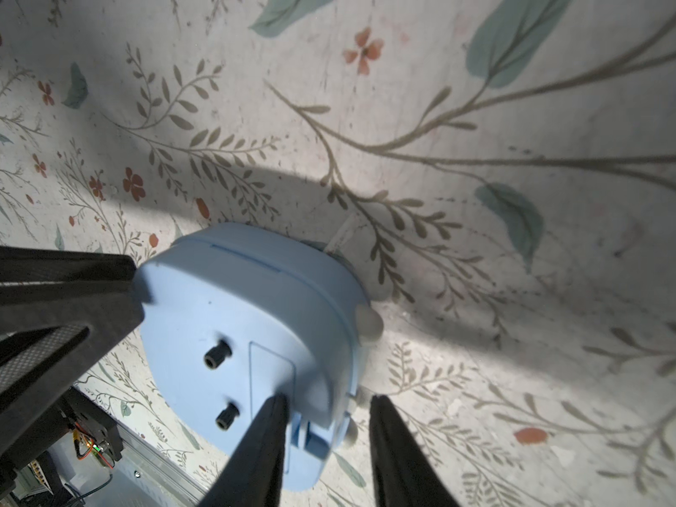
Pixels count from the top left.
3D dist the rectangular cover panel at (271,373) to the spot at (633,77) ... 11.7 centimeters.
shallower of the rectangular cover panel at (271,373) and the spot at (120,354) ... The rectangular cover panel at (271,373).
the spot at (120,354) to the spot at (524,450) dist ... 28.8 centimeters.
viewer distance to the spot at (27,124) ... 16.7 centimeters.
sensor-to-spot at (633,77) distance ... 6.4 centimeters.
